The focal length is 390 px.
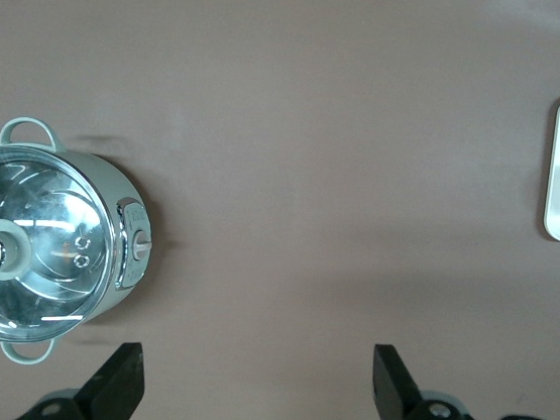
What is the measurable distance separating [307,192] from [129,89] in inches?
12.13

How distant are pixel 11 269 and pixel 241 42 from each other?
16.66 inches

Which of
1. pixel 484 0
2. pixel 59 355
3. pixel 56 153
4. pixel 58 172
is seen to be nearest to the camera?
pixel 56 153

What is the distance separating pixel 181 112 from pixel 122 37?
140 mm

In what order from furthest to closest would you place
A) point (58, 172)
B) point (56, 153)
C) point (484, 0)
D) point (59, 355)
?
point (59, 355), point (484, 0), point (58, 172), point (56, 153)

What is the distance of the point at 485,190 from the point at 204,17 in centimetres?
49.3

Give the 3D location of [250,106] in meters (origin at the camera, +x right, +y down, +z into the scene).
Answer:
(-0.043, -0.154, 0.586)

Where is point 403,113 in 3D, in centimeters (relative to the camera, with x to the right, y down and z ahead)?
(18.3, -14.3, 58.1)

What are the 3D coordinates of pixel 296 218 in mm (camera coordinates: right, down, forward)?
(25, 13, 593)

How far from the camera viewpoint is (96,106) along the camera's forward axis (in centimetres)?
59.1

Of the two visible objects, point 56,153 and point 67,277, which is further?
point 67,277

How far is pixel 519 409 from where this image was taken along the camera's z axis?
1.969 feet

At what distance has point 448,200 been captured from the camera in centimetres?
58.6

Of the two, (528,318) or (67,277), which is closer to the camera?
(67,277)

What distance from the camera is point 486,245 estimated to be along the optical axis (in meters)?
0.59

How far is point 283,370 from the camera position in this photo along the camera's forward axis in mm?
606

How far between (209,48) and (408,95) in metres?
0.30

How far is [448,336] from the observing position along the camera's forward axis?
23.50 inches

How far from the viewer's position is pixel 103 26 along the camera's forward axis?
585mm

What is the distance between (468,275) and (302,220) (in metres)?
0.27

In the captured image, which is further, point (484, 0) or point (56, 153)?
point (484, 0)

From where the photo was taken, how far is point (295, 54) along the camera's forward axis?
581mm

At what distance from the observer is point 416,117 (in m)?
0.58
